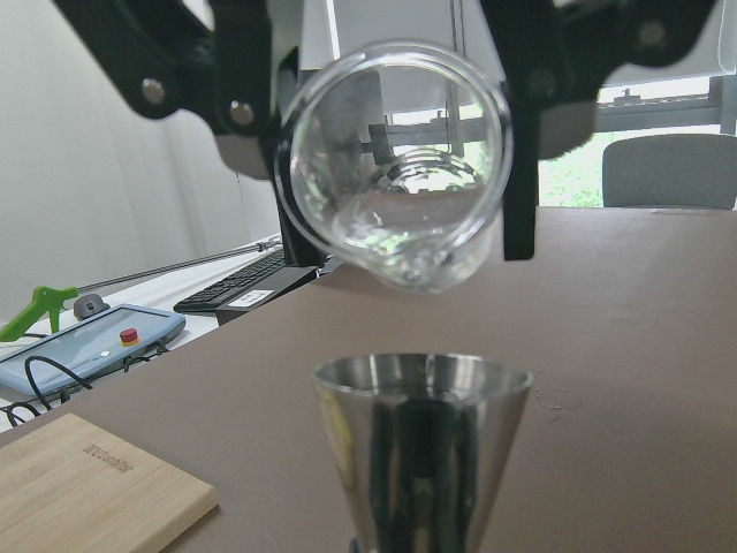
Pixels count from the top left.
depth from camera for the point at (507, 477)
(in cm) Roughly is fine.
~41 centimetres
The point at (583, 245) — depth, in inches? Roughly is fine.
~36 inches
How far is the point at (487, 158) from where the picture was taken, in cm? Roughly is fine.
~14 centimetres
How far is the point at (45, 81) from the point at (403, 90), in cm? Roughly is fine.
~274 centimetres
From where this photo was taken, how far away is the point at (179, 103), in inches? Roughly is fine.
~5 inches
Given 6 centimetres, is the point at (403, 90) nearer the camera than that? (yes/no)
No
